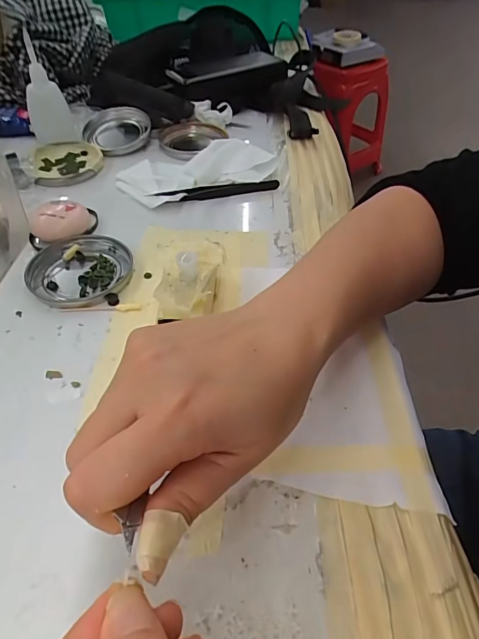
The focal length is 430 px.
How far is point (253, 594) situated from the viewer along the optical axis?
193 mm

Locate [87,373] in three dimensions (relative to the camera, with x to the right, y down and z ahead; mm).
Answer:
(-97, 35, 276)

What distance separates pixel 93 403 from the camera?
10.31 inches

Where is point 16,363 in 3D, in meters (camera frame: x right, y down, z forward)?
(-0.146, 0.029, 0.281)

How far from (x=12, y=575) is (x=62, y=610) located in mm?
30

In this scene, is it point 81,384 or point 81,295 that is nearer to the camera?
point 81,384

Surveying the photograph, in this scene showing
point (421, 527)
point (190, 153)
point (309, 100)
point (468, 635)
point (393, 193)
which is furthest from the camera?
point (309, 100)

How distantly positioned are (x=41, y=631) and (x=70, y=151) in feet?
1.480

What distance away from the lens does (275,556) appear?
20.5cm

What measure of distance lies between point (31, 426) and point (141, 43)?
0.615 metres

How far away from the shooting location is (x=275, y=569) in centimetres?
20.1

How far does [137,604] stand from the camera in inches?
5.23

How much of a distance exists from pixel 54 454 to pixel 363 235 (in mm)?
229

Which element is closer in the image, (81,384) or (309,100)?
(81,384)

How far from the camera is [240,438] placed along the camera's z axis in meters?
0.164

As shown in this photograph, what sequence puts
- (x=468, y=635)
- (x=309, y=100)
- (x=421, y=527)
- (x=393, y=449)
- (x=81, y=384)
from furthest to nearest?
(x=309, y=100)
(x=81, y=384)
(x=393, y=449)
(x=421, y=527)
(x=468, y=635)

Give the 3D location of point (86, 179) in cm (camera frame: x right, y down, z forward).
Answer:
(-15.7, -14.3, 44.1)

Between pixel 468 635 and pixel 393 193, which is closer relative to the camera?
pixel 468 635

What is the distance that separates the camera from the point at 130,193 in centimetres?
42.0

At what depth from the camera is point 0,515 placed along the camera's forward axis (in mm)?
217

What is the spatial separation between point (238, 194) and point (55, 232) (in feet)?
0.577

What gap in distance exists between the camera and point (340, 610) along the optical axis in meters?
0.188

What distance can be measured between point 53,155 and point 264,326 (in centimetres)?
39.5
